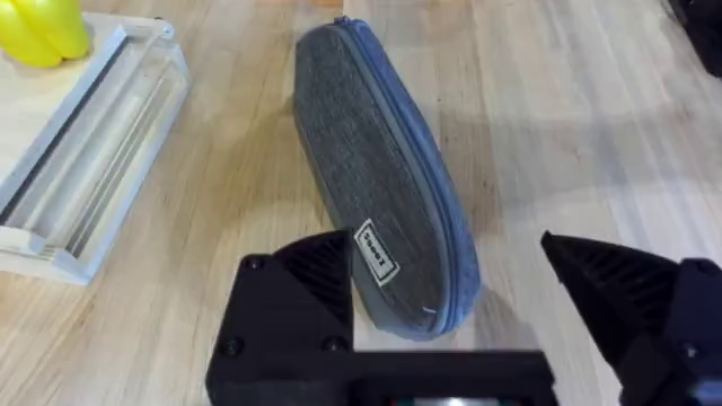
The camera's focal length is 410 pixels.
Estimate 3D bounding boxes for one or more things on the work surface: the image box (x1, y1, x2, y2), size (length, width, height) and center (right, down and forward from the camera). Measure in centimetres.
gray pencil case: [294, 17, 481, 341], [19.8, 4.4, 11.3], [0.4, -1.6, 25.2] cm

